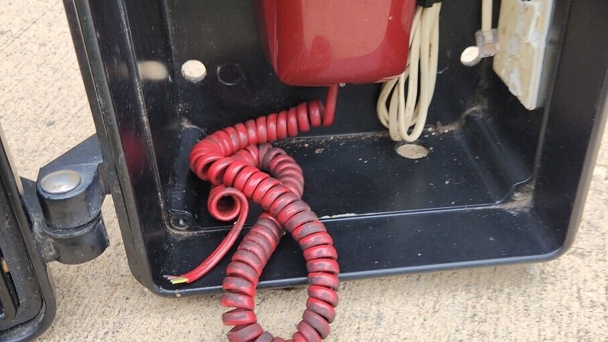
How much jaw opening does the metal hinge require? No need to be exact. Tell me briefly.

0.03 m or so.

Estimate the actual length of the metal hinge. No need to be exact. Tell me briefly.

I make the metal hinge about 0.05 m.

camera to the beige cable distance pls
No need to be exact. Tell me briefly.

About 0.46 m from the camera.

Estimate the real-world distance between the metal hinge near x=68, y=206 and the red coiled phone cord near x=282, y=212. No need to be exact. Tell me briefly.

Looks like 0.09 m.

